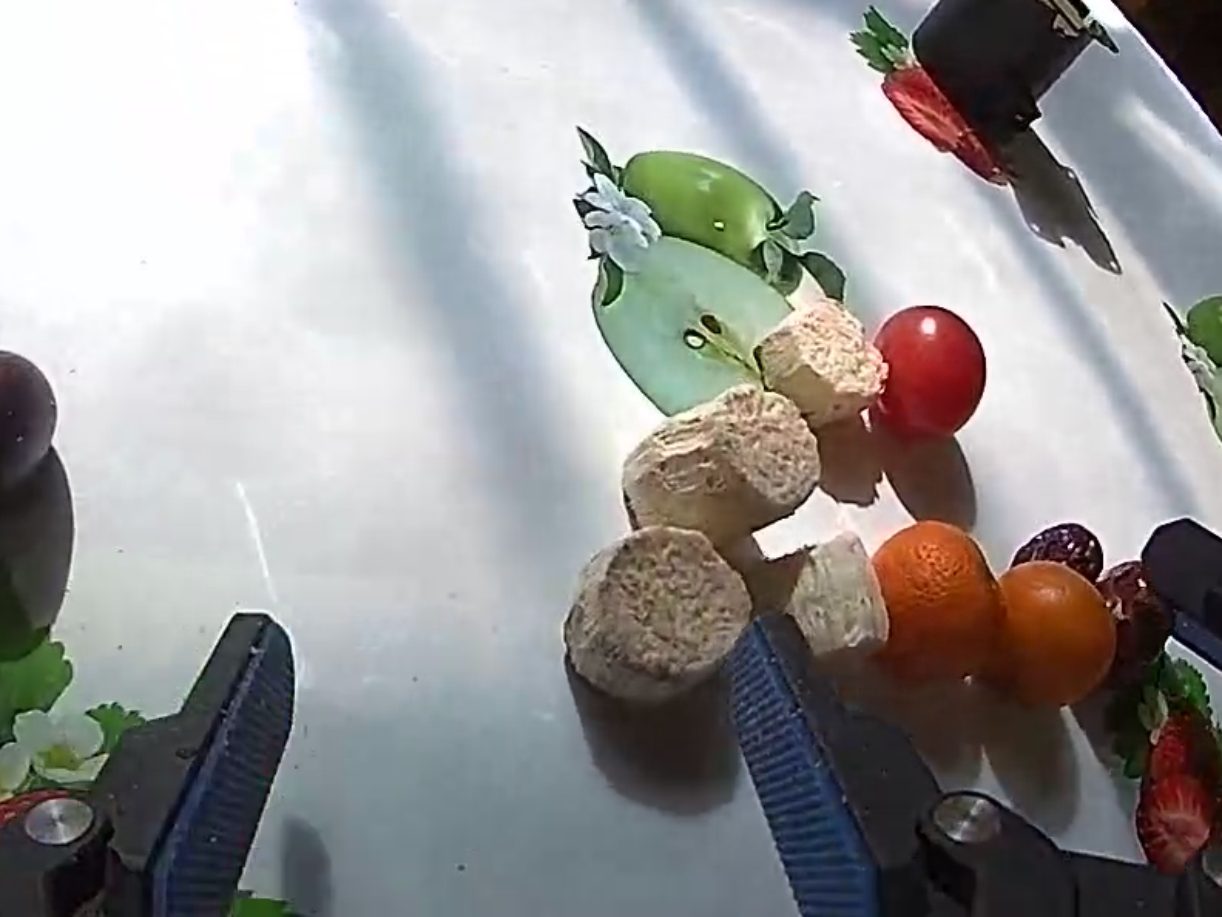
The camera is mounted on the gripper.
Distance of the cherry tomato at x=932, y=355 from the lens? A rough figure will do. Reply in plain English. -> Approximately 0.20 m.
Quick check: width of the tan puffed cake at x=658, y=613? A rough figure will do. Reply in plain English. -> I'd say 0.03 m.
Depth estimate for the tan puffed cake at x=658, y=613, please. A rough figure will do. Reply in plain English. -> About 0.15 m.
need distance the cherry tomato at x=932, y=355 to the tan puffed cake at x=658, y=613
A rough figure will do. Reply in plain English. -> About 0.10 m.
